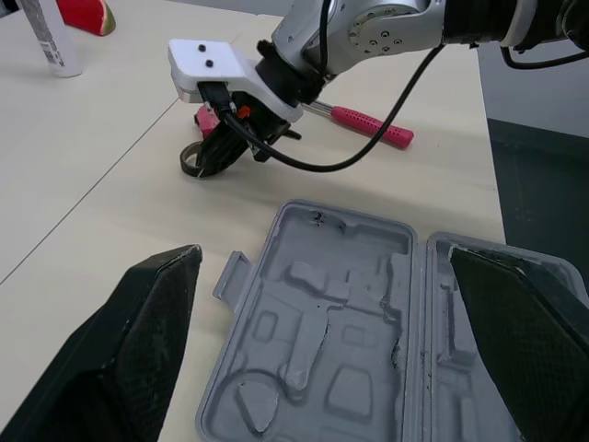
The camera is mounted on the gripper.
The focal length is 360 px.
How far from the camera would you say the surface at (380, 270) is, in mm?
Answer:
286
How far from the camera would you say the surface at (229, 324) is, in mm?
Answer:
262
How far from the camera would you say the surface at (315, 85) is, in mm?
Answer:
292
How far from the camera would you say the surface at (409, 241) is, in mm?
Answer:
299
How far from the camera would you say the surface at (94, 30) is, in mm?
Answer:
597
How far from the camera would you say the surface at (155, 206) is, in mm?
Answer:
342
